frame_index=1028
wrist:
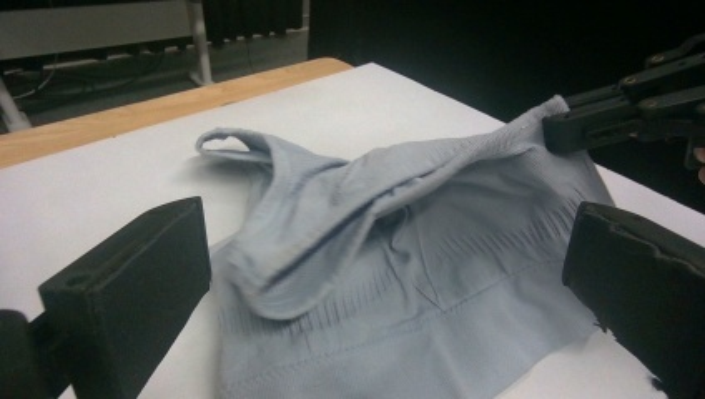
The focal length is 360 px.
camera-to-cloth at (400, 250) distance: 0.259 m.
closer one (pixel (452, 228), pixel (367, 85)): Pixel (452, 228).
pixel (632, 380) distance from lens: 0.234 m.
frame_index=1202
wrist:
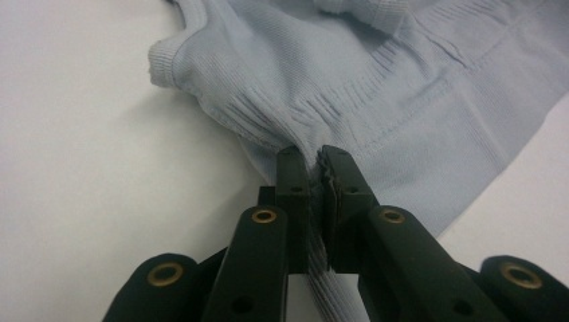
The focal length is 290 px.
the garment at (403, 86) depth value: 0.175 m.
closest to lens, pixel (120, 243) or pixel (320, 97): Pixel (120, 243).
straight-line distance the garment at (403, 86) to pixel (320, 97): 0.058 m.
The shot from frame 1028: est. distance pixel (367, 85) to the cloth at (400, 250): 0.337 m.
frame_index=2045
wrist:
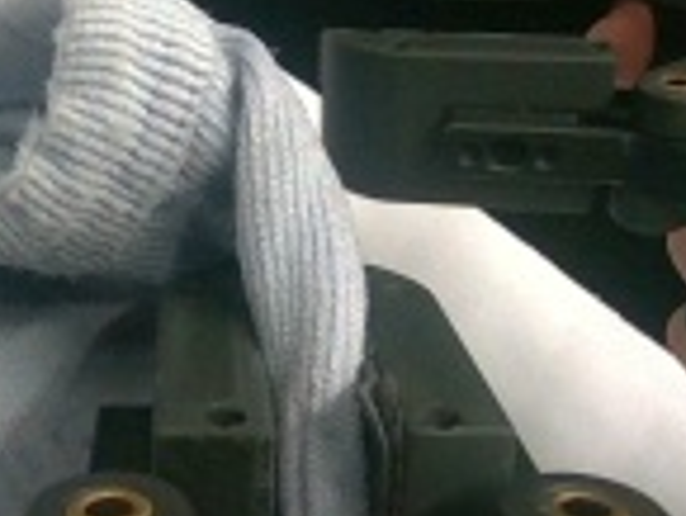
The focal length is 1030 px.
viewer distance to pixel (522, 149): 0.146 m.
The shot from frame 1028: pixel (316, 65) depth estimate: 0.613 m.
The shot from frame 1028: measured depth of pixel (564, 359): 0.239 m.
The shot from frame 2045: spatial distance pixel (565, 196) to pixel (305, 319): 0.068 m.
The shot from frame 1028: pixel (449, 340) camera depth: 0.228 m.
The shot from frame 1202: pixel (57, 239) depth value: 0.126 m.
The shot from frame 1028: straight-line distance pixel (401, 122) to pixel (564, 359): 0.309 m.
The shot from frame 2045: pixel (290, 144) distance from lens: 0.102 m.
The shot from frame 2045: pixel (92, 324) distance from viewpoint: 0.141 m.
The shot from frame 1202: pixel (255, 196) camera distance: 0.142 m.
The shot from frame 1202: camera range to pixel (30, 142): 0.148 m.
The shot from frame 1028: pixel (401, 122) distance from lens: 0.456 m.
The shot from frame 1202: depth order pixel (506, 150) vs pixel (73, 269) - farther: Pixel (506, 150).
